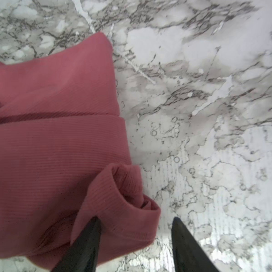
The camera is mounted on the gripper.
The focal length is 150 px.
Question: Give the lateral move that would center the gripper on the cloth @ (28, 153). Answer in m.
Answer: Left: 0.063 m.

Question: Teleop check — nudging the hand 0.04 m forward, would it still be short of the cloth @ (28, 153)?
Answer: No.

